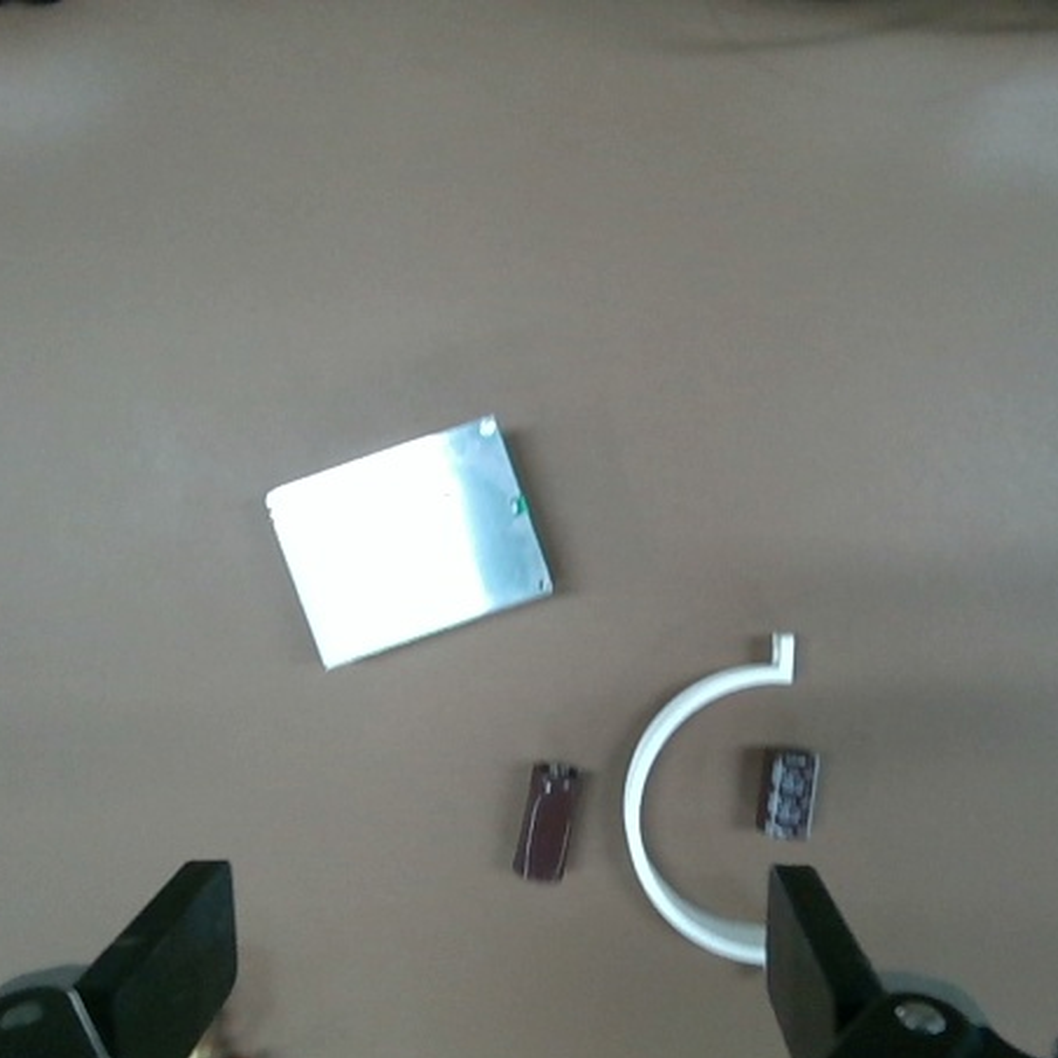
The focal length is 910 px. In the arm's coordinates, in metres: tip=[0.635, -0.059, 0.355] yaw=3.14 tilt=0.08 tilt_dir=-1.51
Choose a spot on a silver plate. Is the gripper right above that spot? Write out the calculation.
Silver plate: pixel (406, 539)
Spot straight below the gripper: (545, 676)
Error right in the image ≈ -0.072 m
Error up in the image ≈ 0.080 m
Image right, in the arm's axes = (cos(yaw), sin(yaw)) = (cos(3.14), sin(3.14)) = (-1.000, 0.002)
Image up, in the arm's axes = (-sin(yaw), cos(yaw)) = (-0.002, -1.000)
Move = error right * image right + error up * image up = -0.072 * (-1.000, 0.002) + 0.080 * (-0.002, -1.000) = (0.072, -0.080) m
New position = tip + move = (0.635, -0.059) + (0.072, -0.080) = (0.707, -0.139) m
Distance to move = sqrt(0.072^2 + (-0.080)^2) = 0.108 m
Lined up (within 0.02 m)? 0.108 >= 0.02, so no
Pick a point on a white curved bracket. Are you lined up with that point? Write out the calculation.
White curved bracket: pixel (729, 937)
Spot straight below the gripper: (545, 676)
Error right in the image ≈ 0.101 m
Error up in the image ≈ -0.149 m
Image right, in the arm's axes = (cos(yaw), sin(yaw)) = (cos(3.14), sin(3.14)) = (-1.000, 0.002)
Image up, in the arm's axes = (-sin(yaw), cos(yaw)) = (-0.002, -1.000)
Move = error right * image right + error up * image up = 0.101 * (-1.000, 0.002) + (-0.149) * (-0.002, -1.000) = (-0.101, 0.149) m
New position = tip + move = (0.635, -0.059) + (-0.101, 0.149) = (0.534, 0.090) m
Distance to move = sqrt((-0.101)^2 + 0.149^2) = 0.180 m
Lined up (within 0.02 m)? 0.180 >= 0.02, so no
